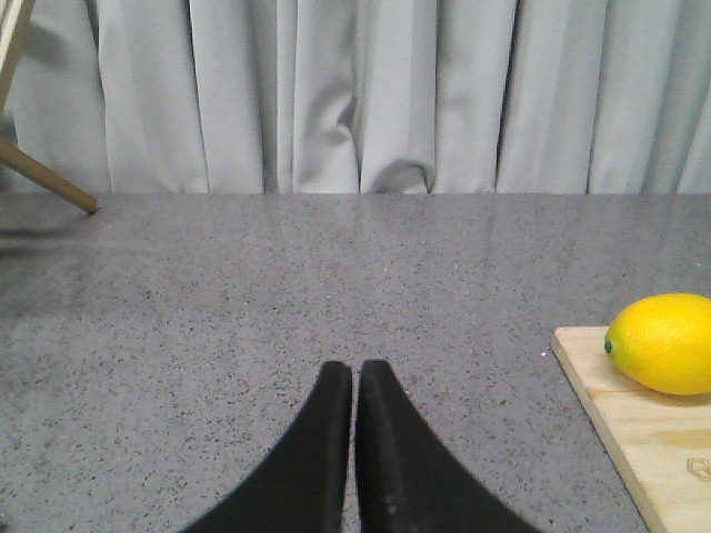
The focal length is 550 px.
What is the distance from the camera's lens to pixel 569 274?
54.5cm

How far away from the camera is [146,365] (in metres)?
0.425

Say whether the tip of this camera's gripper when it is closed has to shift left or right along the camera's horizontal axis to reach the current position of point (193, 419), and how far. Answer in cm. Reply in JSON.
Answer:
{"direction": "left", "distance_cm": 11.1}

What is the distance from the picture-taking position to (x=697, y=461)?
322 mm

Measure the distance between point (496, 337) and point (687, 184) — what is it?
1.459 ft

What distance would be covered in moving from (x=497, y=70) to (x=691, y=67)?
0.238m

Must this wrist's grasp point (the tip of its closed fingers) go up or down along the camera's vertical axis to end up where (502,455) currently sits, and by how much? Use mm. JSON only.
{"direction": "down", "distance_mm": 100}

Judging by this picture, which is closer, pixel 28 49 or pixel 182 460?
pixel 182 460

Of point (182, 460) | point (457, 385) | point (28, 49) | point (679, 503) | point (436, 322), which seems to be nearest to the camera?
point (679, 503)

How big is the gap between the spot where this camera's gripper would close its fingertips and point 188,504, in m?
0.253

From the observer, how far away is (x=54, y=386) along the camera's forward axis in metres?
0.406

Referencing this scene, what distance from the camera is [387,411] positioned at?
0.298ft

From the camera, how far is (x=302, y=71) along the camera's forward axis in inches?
25.78

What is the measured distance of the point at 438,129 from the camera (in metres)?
0.708

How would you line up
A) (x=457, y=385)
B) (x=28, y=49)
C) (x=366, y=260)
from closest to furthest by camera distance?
(x=457, y=385), (x=366, y=260), (x=28, y=49)

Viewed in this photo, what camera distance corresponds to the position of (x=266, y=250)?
59.1 cm

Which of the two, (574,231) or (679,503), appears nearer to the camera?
(679,503)

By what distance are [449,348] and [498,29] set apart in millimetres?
393

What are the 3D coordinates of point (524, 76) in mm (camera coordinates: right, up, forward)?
(202, 202, 661)

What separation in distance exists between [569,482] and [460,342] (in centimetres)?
13.9

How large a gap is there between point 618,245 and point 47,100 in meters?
0.680

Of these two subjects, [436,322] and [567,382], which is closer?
[567,382]

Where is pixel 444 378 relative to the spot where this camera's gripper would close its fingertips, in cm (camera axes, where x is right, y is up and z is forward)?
(6.7, -6.7, 29.5)

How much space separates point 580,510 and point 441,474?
0.293 m

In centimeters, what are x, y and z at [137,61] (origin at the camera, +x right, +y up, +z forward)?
(-25.5, 21.2, 64.2)

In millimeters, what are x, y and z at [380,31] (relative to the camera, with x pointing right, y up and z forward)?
(28, 247, 640)

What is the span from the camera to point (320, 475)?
0.238 ft
